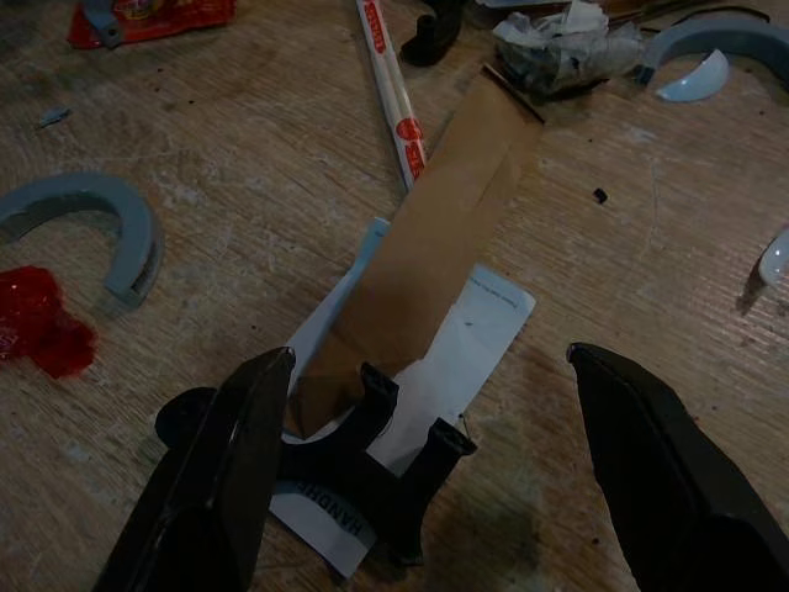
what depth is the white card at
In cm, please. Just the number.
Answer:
13.4
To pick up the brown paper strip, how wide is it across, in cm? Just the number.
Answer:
2.6
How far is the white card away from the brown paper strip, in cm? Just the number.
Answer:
2.4
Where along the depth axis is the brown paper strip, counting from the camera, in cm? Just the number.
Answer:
13.9
